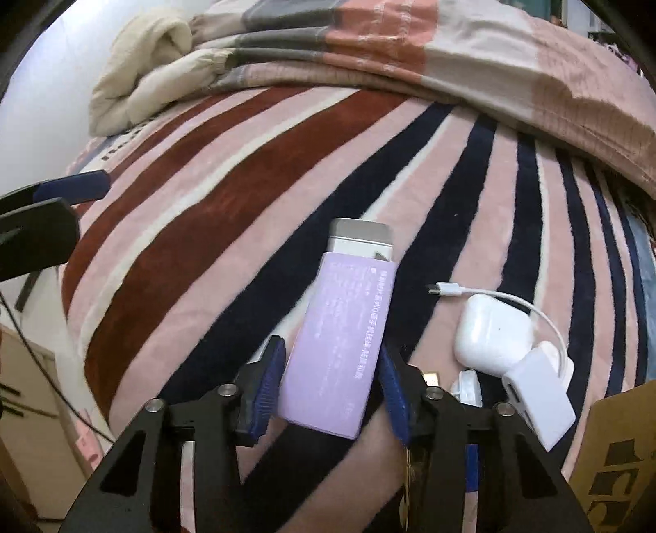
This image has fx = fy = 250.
Compute the depth of the lilac carton @ (345, 340) in camera coordinates. [cm] Use a full sentence. -> From the lens, the lilac carton @ (345, 340) is about 11 cm away.
Which has the lower depth value, the white earbud case @ (492, 334) or pixel (183, 98)? Use a full sentence. -> Looking at the white earbud case @ (492, 334) and pixel (183, 98), the camera sits closer to the white earbud case @ (492, 334).
How far is pixel (390, 347) from me, looking through this camera in cm? Use a full sentence. -> The depth at pixel (390, 347) is 11 cm.
If I'm looking through this camera, how far away is pixel (401, 413) in cm? Use a full sentence. -> The depth of pixel (401, 413) is 7 cm.
the depth at pixel (186, 134) in cm? Use a full sentence. -> In camera coordinates, pixel (186, 134) has a depth of 27 cm.
What distance separates the white earbud case @ (492, 334) from the lilac carton @ (345, 340) in cm? Use a full sentence. -> The white earbud case @ (492, 334) and the lilac carton @ (345, 340) are 8 cm apart.
Which is nearer in depth, pixel (392, 130) or pixel (278, 291)? Use a full sentence. -> Of pixel (392, 130) and pixel (278, 291), the camera is closer to pixel (278, 291).
